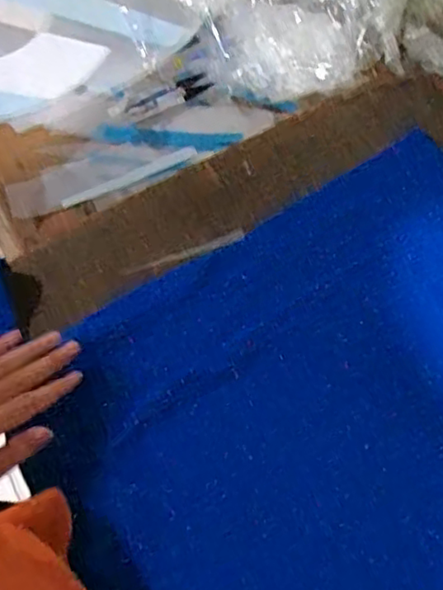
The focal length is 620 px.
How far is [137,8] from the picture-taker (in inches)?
32.02

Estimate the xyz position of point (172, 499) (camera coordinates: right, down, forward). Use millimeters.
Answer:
(-42, 183, 583)

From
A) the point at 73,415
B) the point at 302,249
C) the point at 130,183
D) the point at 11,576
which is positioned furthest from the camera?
the point at 130,183

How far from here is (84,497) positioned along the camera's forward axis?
0.567m

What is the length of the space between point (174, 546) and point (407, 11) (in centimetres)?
71.2

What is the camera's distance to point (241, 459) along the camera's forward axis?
23.65 inches

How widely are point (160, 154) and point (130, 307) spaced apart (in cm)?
23.1

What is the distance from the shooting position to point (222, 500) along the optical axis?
1.941 feet

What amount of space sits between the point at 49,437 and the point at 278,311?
0.770 ft

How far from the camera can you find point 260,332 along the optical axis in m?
0.614

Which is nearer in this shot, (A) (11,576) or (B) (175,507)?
(A) (11,576)

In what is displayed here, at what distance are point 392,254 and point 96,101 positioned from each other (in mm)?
409

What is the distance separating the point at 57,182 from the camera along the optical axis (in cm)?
73.3

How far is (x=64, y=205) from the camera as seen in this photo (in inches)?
29.03

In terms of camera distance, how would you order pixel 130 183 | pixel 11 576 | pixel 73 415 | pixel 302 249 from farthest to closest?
pixel 130 183 → pixel 302 249 → pixel 73 415 → pixel 11 576

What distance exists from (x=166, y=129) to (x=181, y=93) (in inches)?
2.06

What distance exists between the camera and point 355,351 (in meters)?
0.623

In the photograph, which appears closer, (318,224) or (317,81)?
(318,224)

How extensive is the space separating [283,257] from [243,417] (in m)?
0.161

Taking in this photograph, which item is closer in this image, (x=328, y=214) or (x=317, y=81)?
(x=328, y=214)

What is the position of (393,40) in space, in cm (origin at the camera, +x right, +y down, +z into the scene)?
(22.0, -32.7, 75.8)

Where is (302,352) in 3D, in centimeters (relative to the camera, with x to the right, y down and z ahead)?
(8.2, 5.7, 61.9)

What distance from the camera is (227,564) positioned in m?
0.577
